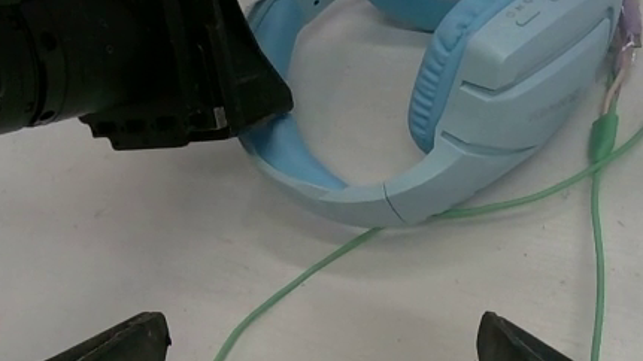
[INFO] the headphones at (x=494, y=33) distance from fingertips: 6.5 inches
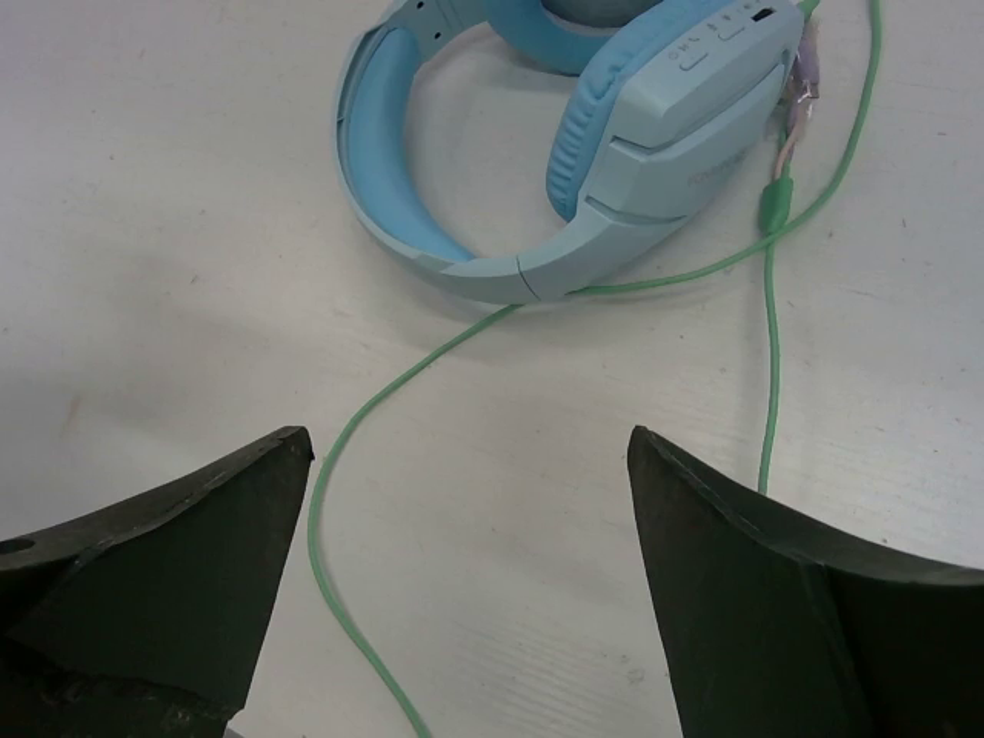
[INFO] the headphones at (x=615, y=139) distance from fingertips: 5.4 inches
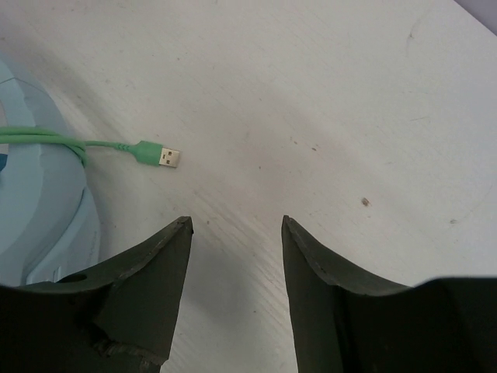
[INFO] the earcup at (x=39, y=210) distance from fingertips: 3.4 inches
